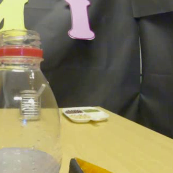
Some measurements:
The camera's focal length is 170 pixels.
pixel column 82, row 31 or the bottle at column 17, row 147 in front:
The bottle at column 17, row 147
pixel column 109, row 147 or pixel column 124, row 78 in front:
Pixel column 109, row 147
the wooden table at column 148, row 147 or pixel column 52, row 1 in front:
The wooden table at column 148, row 147
